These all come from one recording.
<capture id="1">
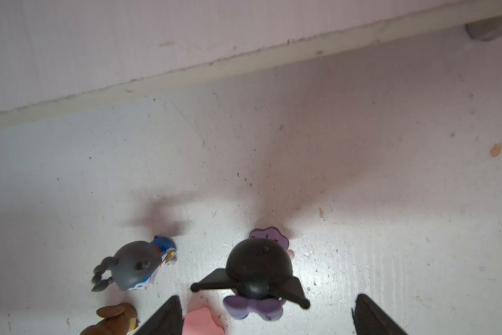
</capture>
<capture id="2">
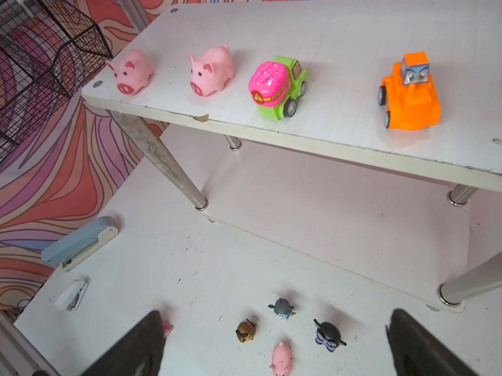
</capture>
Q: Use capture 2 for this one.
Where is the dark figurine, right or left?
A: right
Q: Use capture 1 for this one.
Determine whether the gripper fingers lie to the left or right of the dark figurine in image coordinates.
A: right
